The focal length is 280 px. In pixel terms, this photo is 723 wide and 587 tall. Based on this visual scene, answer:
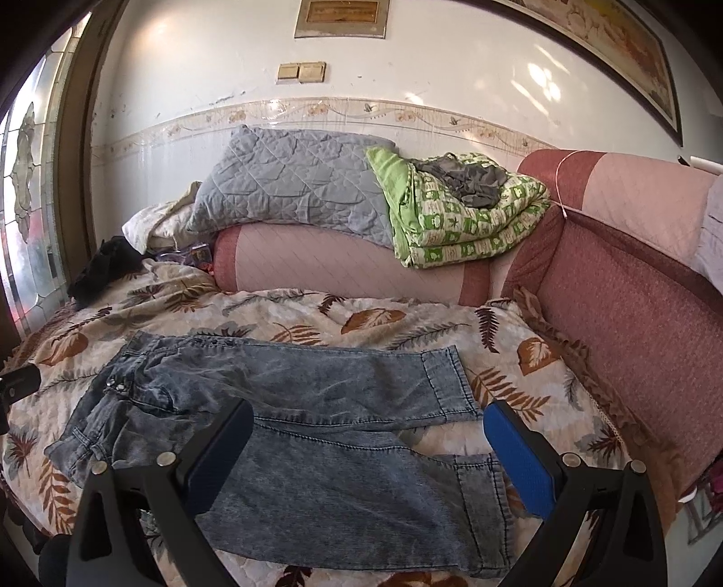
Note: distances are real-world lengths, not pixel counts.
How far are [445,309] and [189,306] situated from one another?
0.65m

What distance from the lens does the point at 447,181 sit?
2.150ft

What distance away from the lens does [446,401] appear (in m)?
0.41

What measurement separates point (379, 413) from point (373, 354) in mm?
132

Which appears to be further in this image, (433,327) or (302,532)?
(433,327)

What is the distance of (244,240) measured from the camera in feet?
2.25

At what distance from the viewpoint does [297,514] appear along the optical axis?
0.23 meters

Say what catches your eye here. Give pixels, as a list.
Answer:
- pink padded headboard (633, 316)

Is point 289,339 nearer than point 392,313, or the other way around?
point 289,339

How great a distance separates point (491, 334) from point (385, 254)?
1.079 feet

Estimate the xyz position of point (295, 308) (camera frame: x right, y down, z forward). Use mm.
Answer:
(-165, -25, 634)

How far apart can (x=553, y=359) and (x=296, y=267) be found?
2.176 feet

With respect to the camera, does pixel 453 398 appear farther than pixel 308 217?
No

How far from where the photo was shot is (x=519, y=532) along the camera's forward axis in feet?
0.69

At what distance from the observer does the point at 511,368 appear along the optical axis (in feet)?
1.62

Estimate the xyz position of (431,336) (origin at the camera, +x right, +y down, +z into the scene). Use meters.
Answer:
(0.139, 0.037, 0.580)

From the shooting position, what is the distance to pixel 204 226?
25.89 inches

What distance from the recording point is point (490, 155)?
80.8 centimetres
